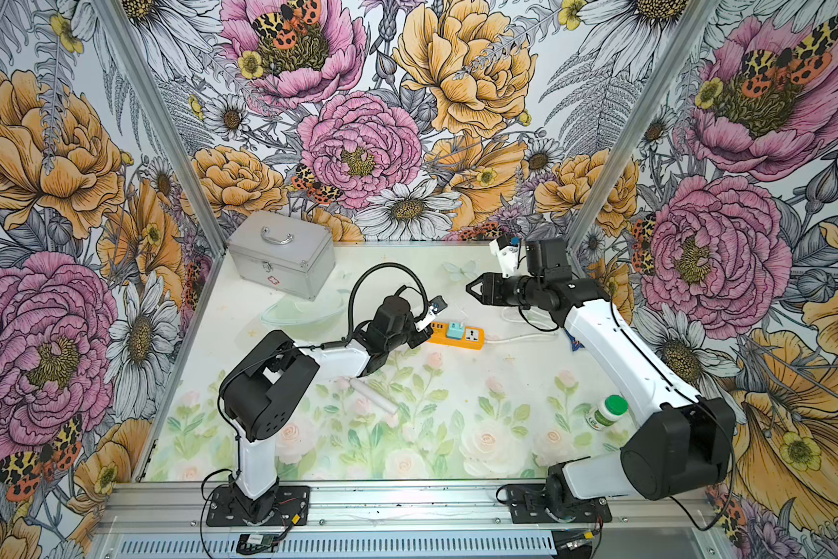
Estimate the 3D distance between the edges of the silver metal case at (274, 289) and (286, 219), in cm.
20.6
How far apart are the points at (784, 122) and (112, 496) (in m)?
1.440
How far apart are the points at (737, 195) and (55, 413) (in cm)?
129.4
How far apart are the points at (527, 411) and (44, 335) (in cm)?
97.6
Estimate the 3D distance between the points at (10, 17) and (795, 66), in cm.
123.6
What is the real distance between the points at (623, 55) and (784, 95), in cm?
32.2
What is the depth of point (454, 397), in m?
0.908
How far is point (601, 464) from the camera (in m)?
0.562
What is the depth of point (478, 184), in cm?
109.6
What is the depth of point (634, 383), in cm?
46.6
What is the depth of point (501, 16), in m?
0.782
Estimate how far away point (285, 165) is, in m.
1.044
